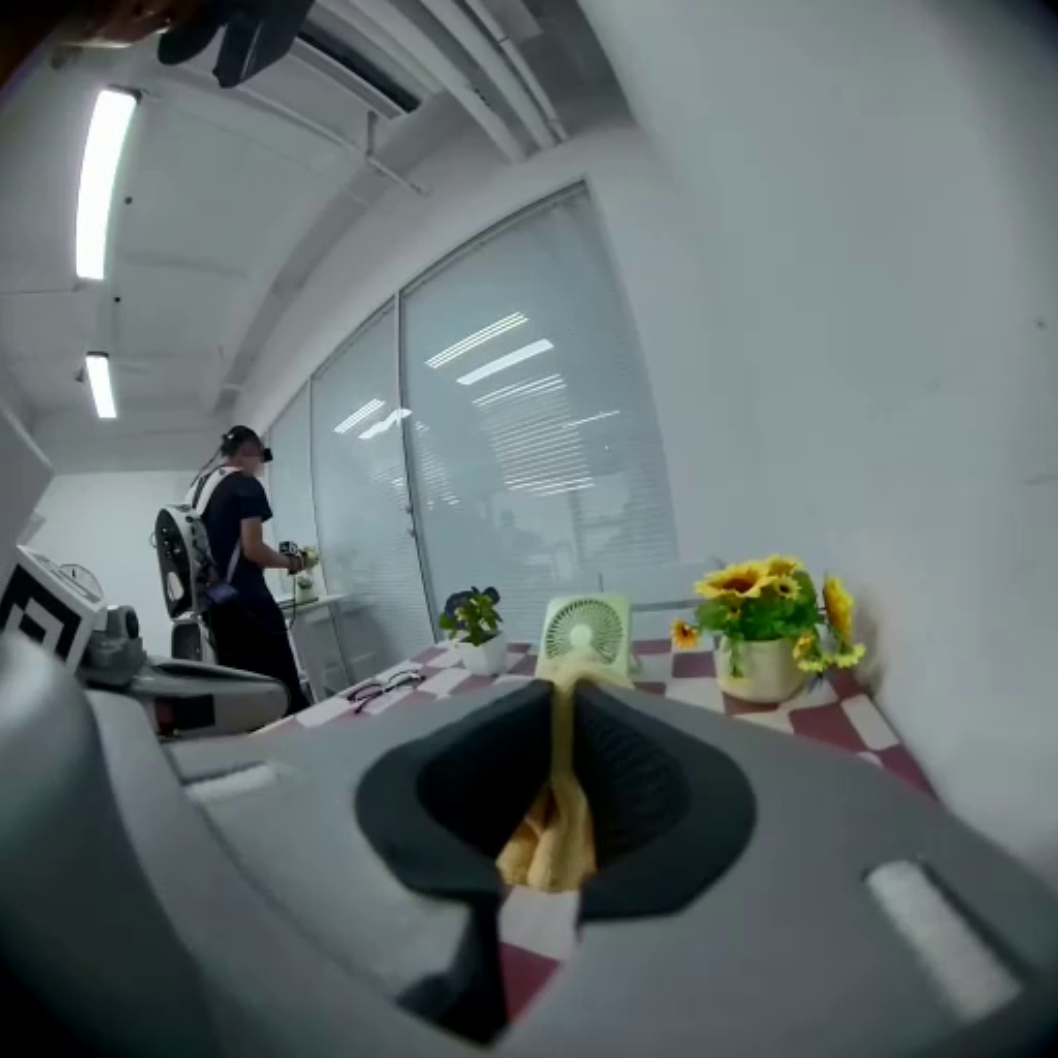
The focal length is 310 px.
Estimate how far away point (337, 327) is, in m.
1.556
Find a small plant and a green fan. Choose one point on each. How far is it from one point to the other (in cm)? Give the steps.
Small plant: at (468, 612), depth ~ 50.2 cm
Green fan: at (577, 623), depth ~ 41.7 cm
Gap across the image ~ 18.1 cm
Depth gap = 50.2 - 41.7 = 8.5 cm
Straight-line distance = sqrt(gap across the image**2 + depth gap**2) = sqrt(18.1**2 + 8.5**2) = 20.0 cm
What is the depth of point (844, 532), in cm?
64.0
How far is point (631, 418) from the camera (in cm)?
89.3
